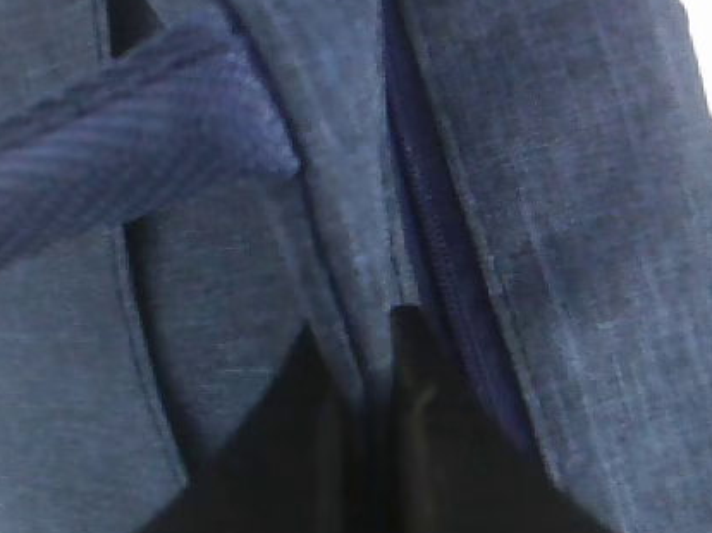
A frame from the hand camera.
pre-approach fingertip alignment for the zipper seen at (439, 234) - right by 0 inches, up by 1 inch
